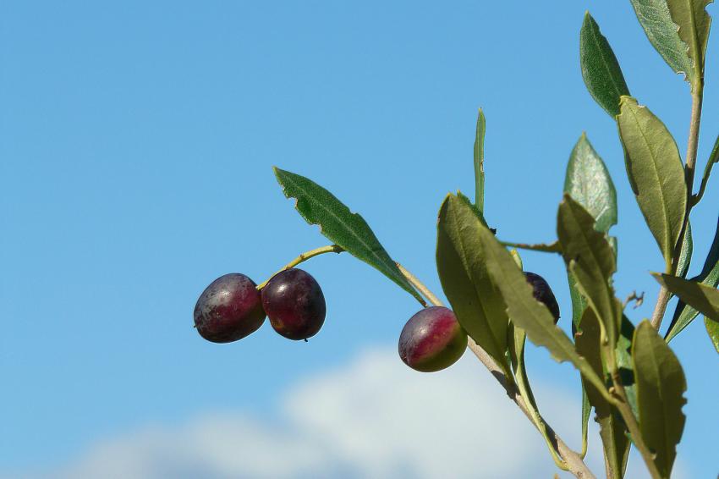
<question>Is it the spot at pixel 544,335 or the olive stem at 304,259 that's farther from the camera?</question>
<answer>The olive stem at 304,259.</answer>
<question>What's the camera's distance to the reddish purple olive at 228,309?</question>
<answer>About 41.2 cm.</answer>
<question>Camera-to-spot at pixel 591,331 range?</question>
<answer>About 30.7 cm.</answer>
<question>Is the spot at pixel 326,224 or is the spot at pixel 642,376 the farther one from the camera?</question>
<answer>The spot at pixel 326,224.</answer>
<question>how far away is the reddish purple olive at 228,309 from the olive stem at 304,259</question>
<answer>About 3.1 cm.</answer>
